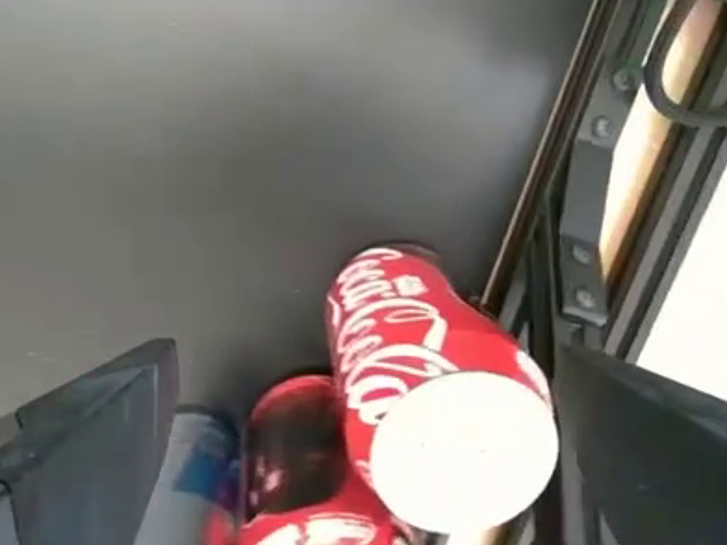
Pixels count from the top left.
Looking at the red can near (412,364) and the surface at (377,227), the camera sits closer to the red can near (412,364).
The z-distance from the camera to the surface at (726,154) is 11 in.
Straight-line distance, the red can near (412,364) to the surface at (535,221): 5 in.
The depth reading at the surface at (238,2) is 10 in.
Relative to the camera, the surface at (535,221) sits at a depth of 11 in.
